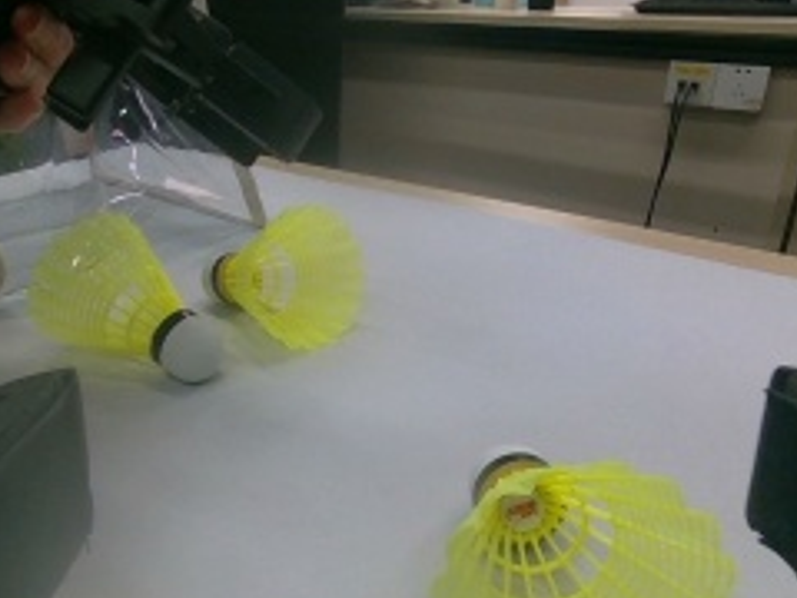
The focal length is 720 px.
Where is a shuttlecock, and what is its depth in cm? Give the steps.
Location: (104, 297)
Endpoints: (81, 348), (168, 281)
Span in pixels = √((168 - 81)² + (348 - 281)²) = 110 px
True span ≈ 4.7 cm
Distance from the camera = focal length · true span / span in pixels = 720 · 4.7 / 110 = 30.8 cm
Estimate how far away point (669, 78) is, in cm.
136.1
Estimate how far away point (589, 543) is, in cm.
19.8
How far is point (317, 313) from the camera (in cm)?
34.0
